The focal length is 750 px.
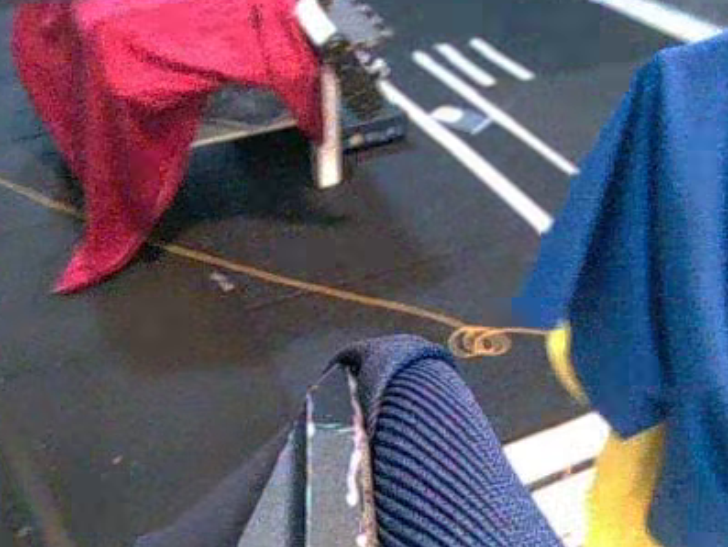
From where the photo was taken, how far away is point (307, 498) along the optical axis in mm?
77

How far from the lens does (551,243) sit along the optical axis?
54.4 centimetres

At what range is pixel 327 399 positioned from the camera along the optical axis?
0.094 metres

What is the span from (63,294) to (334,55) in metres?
0.601

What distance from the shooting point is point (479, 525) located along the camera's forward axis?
7.7cm

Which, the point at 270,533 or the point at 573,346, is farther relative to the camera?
the point at 573,346

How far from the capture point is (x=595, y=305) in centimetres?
57.4

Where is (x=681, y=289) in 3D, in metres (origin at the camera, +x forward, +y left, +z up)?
(0.528, -0.219, -0.011)

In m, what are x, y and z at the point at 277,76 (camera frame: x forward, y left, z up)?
(1.161, 0.137, 0.311)

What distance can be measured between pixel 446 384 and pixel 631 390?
529mm

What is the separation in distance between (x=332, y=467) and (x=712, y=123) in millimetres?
483

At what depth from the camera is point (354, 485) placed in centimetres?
7.8

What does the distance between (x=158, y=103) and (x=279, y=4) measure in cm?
27.3

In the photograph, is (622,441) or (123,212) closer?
(622,441)

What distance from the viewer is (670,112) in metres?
0.484

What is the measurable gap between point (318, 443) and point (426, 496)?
1.3 cm

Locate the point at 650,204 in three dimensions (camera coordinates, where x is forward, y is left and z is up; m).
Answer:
(0.516, -0.194, 0.047)

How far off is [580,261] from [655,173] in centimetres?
8.1

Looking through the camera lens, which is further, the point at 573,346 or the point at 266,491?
the point at 573,346

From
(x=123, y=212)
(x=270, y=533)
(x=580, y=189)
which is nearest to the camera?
(x=270, y=533)

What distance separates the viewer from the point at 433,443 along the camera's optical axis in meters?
0.086

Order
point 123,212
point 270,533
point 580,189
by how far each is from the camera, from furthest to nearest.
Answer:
1. point 123,212
2. point 580,189
3. point 270,533

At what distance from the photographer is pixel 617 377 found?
586mm
